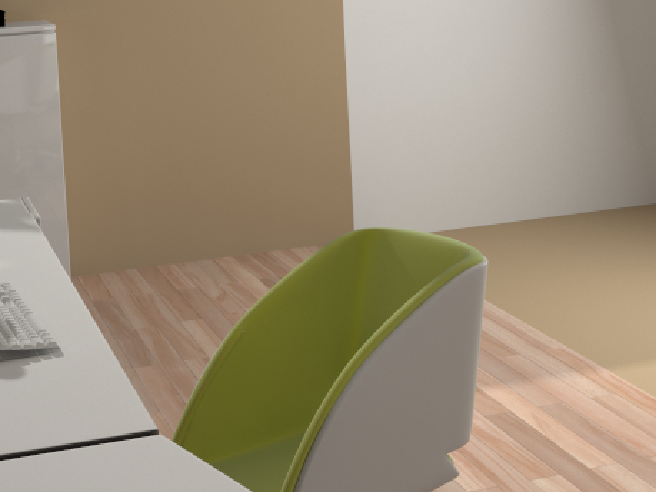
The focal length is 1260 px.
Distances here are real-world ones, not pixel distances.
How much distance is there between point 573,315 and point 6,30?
234cm

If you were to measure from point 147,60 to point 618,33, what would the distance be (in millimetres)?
2292

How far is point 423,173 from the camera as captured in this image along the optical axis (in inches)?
230

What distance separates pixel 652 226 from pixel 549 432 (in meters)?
2.43

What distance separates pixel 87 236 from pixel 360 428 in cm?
336

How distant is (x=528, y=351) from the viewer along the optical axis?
431 cm

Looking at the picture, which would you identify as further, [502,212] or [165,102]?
[502,212]

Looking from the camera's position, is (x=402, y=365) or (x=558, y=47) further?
(x=558, y=47)

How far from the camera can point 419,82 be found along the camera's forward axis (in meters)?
5.74

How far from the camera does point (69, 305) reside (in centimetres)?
254

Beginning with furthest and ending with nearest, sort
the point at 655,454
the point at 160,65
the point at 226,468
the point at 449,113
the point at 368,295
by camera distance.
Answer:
the point at 449,113 → the point at 160,65 → the point at 655,454 → the point at 368,295 → the point at 226,468

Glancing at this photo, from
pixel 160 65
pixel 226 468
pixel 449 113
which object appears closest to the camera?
pixel 226 468

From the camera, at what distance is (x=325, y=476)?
2164mm

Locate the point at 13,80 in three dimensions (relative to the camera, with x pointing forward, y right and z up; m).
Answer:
(4.75, -1.21, 0.62)

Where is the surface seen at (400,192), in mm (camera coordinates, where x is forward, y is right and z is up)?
(5825, 331, 247)

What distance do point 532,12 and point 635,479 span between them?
299 cm

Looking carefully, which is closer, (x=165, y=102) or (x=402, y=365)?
(x=402, y=365)

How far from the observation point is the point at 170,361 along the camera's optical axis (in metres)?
4.33

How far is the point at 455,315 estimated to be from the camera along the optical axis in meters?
2.31

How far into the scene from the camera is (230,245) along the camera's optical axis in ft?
18.4

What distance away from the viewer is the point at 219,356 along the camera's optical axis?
241 cm

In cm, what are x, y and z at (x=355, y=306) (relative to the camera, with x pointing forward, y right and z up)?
(260, 5, -12)

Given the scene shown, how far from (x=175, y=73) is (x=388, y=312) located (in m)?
3.03
